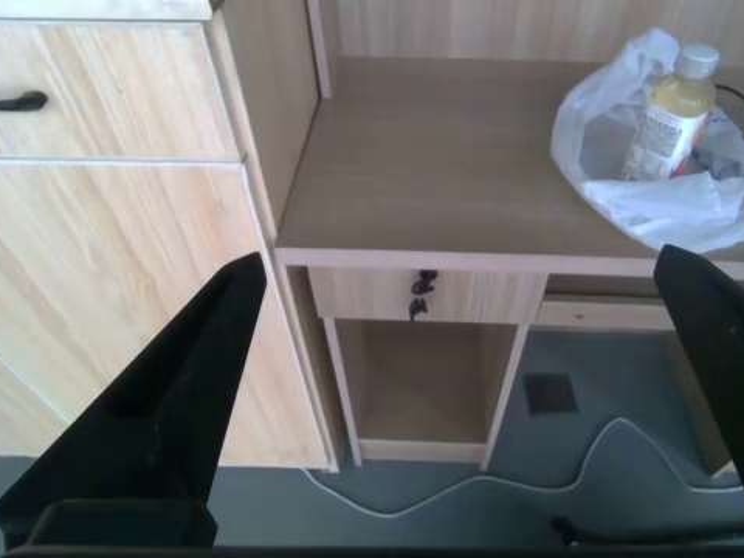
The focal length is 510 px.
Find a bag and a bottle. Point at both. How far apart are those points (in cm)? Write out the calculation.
Bag: at (695, 211), depth ≈ 52.5 cm
Bottle: at (681, 103), depth ≈ 53.1 cm
Difference in the image plane ≈ 11.7 cm
Depth difference = 53.1 - 52.5 = 0.6 cm
Straight-line distance = sqrt(difference in the image plane^2 + depth difference^2) = sqrt(11.7^2 + 0.6^2) = 11.7 cm
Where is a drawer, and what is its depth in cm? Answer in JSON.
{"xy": [126, 78], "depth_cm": 42.1}
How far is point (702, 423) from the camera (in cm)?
111.7
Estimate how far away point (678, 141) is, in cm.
55.5
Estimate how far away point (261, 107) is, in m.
0.51
